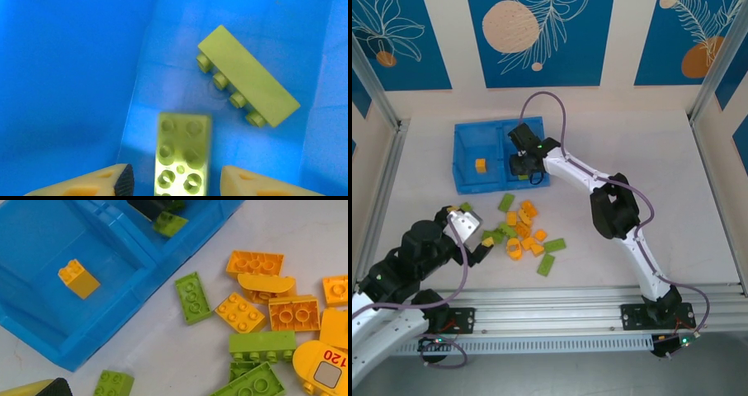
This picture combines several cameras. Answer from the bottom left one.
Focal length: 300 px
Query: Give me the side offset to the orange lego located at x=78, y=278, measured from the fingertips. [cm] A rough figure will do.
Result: left: 18cm
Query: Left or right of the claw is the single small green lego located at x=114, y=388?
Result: left
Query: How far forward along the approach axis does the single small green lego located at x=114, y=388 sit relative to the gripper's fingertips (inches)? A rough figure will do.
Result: 7in
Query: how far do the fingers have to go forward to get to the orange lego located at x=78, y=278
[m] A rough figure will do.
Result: 0.29m
